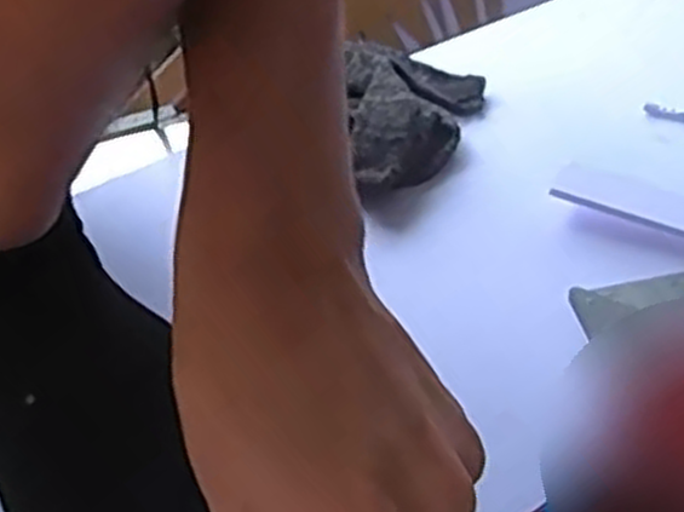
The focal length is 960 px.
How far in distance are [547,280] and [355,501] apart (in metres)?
0.23

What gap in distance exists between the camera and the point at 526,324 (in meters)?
0.43

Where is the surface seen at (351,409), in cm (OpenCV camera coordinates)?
(0.2, 3.9, 24.0)

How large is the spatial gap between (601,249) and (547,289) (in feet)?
0.13

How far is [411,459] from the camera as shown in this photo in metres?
0.24

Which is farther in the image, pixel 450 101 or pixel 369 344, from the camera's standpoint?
pixel 450 101

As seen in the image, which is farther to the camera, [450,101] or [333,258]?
[450,101]

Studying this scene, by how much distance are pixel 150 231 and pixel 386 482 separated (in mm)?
342

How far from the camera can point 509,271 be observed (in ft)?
1.46

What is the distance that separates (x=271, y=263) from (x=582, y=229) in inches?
9.74

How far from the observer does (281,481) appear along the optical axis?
9.23 inches

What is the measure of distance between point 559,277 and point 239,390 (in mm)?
233

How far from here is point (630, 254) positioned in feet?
1.47

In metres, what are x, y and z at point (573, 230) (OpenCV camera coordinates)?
(0.113, -0.013, 0.462)

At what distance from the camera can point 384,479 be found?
0.23m

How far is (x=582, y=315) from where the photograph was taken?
42.5cm

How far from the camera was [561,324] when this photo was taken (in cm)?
42.5

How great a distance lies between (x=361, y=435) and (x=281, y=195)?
69 millimetres

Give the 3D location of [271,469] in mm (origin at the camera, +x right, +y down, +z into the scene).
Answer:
(-17, 53, 236)

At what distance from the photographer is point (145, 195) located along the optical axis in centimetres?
54.3
